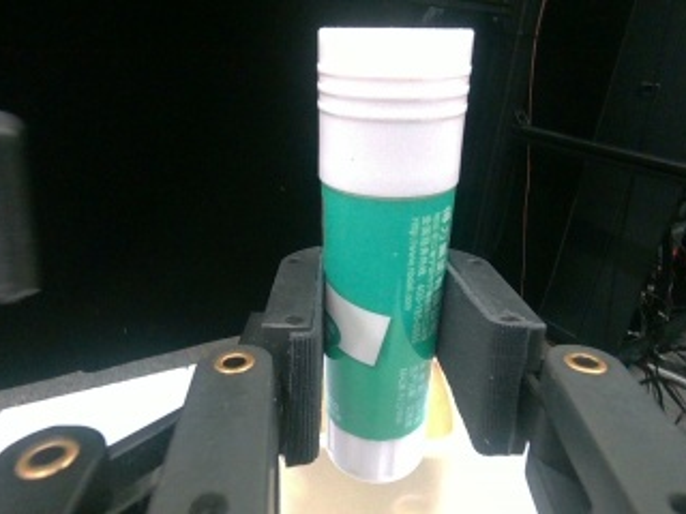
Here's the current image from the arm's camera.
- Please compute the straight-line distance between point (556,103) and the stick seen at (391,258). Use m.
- Approximately 1.36 metres
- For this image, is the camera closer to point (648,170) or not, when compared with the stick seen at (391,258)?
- No
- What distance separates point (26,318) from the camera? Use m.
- Approximately 0.95 metres
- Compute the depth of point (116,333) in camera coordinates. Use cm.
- Approximately 108 centimetres
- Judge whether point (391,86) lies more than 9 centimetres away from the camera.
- No
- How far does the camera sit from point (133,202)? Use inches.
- Approximately 38 inches
